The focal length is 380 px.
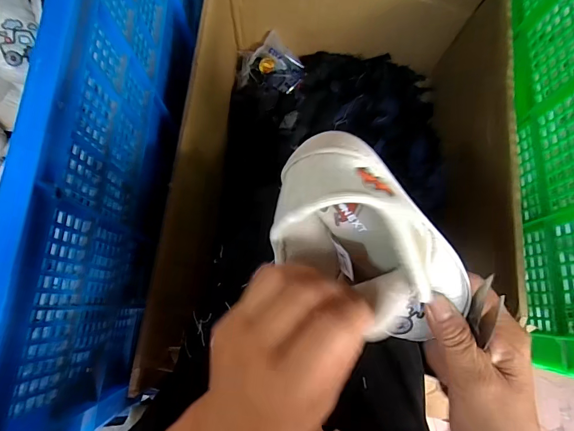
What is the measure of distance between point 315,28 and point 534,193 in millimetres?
500

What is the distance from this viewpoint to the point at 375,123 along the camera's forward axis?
0.81 metres

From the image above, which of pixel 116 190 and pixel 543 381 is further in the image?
pixel 543 381

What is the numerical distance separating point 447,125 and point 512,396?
2.179 feet

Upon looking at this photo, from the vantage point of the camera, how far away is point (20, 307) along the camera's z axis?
0.28m

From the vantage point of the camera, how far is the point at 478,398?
0.23 meters

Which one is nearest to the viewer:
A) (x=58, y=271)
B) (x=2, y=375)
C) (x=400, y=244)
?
(x=400, y=244)

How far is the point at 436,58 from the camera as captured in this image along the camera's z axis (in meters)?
0.84

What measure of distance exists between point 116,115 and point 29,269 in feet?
0.69

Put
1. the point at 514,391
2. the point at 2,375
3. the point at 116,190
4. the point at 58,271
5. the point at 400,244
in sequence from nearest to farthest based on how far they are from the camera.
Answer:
the point at 400,244, the point at 514,391, the point at 2,375, the point at 58,271, the point at 116,190

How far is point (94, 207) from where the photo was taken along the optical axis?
1.303 feet

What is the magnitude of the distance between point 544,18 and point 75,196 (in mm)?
652

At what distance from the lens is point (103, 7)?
381 millimetres

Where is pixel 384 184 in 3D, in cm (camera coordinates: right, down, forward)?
(5.1, -1.7, 20.4)

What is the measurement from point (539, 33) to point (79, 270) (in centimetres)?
68.3

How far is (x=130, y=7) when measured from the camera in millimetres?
450

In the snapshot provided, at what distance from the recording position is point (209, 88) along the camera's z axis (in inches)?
24.99

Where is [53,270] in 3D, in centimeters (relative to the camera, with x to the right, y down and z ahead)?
(-21.1, 4.9, 33.7)

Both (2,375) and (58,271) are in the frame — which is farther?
(58,271)

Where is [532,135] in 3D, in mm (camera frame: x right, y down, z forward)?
(355, -115, 567)

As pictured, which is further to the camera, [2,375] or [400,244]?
[2,375]

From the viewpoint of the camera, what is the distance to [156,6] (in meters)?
0.54

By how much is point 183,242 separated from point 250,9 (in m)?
0.48
